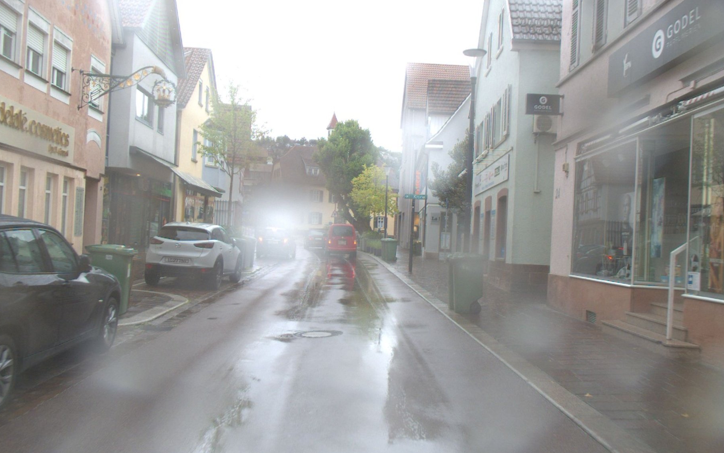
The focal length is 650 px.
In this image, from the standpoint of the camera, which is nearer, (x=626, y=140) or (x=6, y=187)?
(x=626, y=140)

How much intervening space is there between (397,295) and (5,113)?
32.3 ft

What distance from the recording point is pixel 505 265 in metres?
18.5

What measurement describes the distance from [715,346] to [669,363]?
2.03 feet

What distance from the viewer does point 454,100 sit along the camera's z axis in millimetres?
42346

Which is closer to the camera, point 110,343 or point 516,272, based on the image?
point 110,343

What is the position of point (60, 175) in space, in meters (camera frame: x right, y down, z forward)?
(-8.46, -1.38, 18.09)

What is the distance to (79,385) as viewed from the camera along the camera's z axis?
609 cm

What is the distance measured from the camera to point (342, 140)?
2145 inches

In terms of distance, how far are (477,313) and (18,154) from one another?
452 inches

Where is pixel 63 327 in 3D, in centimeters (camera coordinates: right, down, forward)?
(-289, 93, 624)

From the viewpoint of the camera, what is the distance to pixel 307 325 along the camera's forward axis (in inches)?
407

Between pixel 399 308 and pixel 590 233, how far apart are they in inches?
155

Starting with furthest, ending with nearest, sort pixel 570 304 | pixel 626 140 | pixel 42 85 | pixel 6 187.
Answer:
pixel 42 85, pixel 6 187, pixel 570 304, pixel 626 140

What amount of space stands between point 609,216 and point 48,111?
1421cm

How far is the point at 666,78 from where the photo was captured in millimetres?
9043

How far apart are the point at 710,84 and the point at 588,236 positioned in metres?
4.98

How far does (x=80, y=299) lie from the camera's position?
682 centimetres

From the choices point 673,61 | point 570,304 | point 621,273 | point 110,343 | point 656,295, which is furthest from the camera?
point 570,304

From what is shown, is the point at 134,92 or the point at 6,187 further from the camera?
the point at 134,92

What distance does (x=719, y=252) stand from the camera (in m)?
9.47

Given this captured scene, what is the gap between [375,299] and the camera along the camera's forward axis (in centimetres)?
4653

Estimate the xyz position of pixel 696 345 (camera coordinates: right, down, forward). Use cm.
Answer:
(396, 134, 764)
